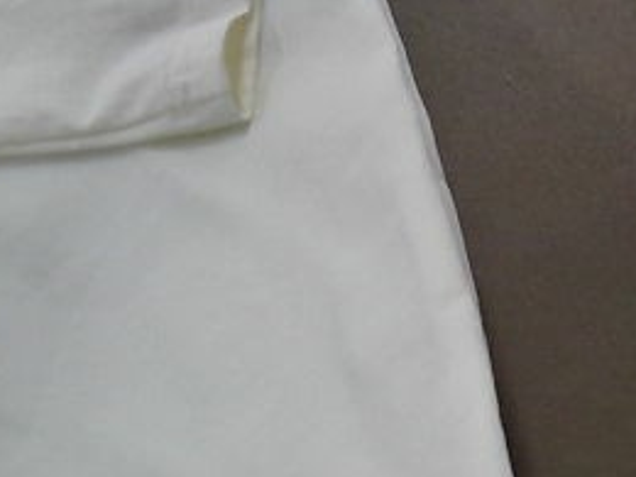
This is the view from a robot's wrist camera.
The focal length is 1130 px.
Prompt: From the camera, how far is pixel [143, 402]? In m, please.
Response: Approximately 0.304 m.

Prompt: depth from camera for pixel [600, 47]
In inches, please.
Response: Approximately 11.4 in.

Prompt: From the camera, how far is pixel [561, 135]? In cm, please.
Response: Approximately 28.7 cm.

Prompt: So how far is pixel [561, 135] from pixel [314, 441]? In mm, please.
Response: Approximately 100 mm.

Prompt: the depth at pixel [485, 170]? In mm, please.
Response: Approximately 291 mm.

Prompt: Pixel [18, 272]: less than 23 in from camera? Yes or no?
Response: Yes.

